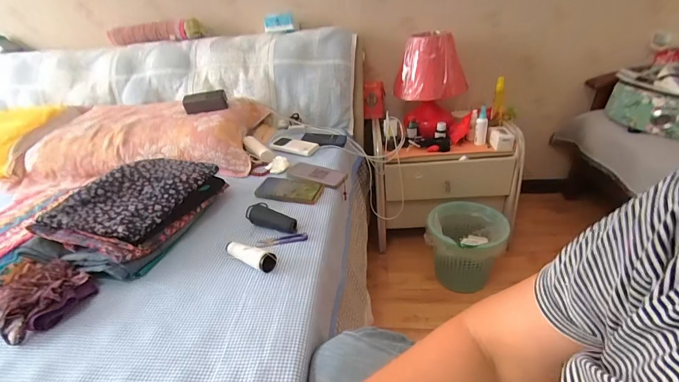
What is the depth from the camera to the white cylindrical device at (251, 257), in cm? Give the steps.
Edges: (226, 246), (276, 265)
Physical size across the view ≈ 9.8 cm
Size in the image = √((276 − 226)² + (265 − 246)²) = 53 px
Focal length ≈ 330 px
Depth = focal length × physical size ÷ size in the image = 330 × 9.8 ÷ 53 = 61.0 cm
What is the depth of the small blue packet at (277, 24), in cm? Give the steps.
Edges: (263, 24), (294, 22)
Physical size across the view ≈ 11.5 cm
Size in the image = √((294 − 263)² + (24 − 22)²) = 31 px
Depth = focal length × physical size ÷ size in the image = 330 × 11.5 ÷ 31 = 122.4 cm
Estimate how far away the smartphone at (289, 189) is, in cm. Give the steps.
Edges: (258, 186), (321, 194)
Physical size across the view ≈ 16.1 cm
Size in the image = √((321 − 258)² + (194 − 186)²) = 64 px
Depth = focal length × physical size ÷ size in the image = 330 × 16.1 ÷ 64 = 83.0 cm
